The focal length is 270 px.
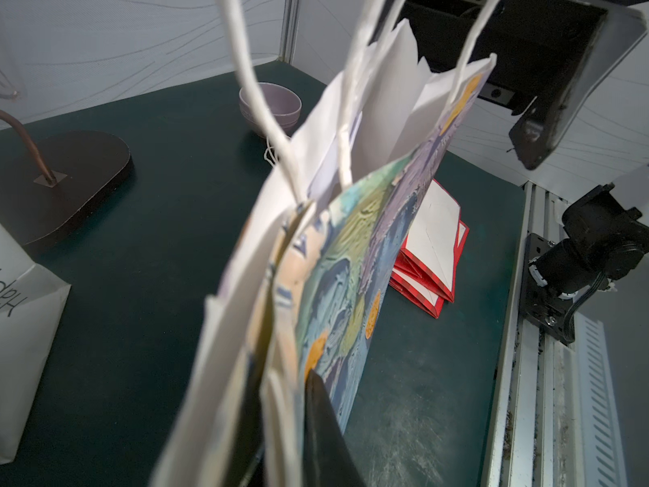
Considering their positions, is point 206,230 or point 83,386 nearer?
point 83,386

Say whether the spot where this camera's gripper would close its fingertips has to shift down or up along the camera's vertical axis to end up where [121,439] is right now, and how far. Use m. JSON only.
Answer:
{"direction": "down", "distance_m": 0.100}

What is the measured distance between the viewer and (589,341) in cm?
41.5

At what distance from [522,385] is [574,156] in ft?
1.704

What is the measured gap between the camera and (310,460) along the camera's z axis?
0.064 m

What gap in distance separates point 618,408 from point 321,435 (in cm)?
47.7

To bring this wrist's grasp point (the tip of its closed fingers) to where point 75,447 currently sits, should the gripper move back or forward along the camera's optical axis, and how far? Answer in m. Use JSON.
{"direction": "forward", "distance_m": 0.105}

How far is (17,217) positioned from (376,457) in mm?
436

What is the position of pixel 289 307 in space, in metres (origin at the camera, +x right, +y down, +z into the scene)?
(-0.009, 0.015, 0.067)

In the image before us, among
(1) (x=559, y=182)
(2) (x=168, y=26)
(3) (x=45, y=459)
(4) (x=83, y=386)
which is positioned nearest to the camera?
(3) (x=45, y=459)

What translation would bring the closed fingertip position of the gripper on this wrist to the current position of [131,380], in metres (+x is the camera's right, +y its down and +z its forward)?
(-0.167, 0.067, 0.139)

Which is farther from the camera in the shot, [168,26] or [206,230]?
[168,26]

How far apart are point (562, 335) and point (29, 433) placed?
581mm

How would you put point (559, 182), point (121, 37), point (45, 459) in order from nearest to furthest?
point (45, 459)
point (121, 37)
point (559, 182)

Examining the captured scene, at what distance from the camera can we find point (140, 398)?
0.231m

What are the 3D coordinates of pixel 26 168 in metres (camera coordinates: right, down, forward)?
(-0.374, -0.088, 0.313)

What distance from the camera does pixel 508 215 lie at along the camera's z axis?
1.855ft

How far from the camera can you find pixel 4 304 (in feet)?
0.658

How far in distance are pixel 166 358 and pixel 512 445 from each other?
14.08 inches

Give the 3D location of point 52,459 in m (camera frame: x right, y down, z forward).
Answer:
(-0.204, 0.152, 0.194)

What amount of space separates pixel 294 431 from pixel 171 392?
23.6cm

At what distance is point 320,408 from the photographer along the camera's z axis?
0.251 feet

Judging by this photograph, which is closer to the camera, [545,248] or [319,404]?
[319,404]

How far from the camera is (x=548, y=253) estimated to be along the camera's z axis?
0.443m

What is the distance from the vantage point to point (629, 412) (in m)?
0.361

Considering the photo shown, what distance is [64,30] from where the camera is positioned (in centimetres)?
36.7

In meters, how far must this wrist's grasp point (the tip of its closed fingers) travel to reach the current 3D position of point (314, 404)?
0.019
